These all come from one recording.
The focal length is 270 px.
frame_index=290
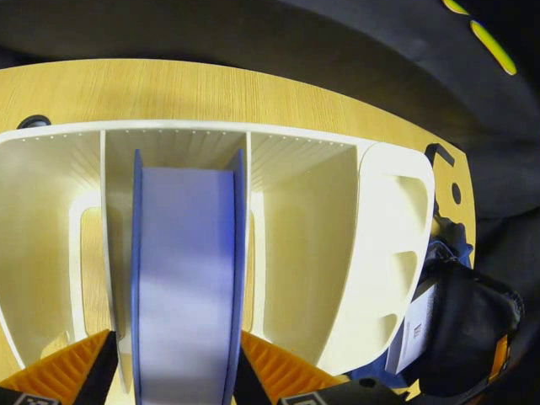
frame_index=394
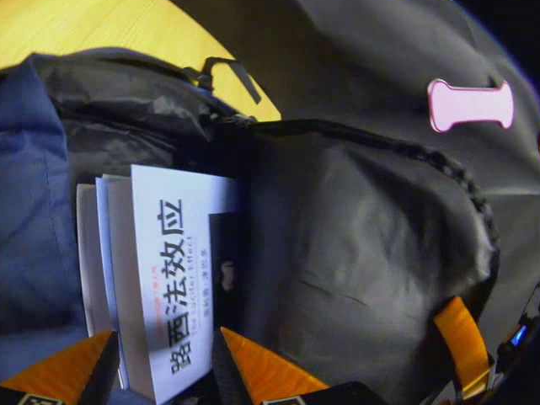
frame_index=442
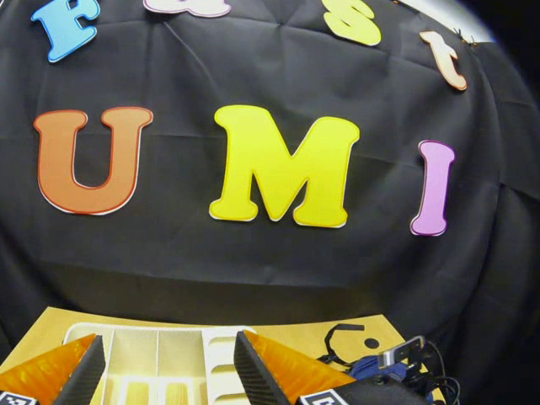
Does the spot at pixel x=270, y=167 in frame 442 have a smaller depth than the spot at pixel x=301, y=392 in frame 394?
no

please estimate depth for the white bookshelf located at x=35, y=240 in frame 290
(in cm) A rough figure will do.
15 cm

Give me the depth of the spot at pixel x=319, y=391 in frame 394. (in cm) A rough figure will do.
7 cm

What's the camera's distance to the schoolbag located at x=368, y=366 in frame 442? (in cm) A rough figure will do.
47 cm

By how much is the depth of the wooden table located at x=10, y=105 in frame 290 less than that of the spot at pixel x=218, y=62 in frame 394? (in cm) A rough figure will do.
15 cm

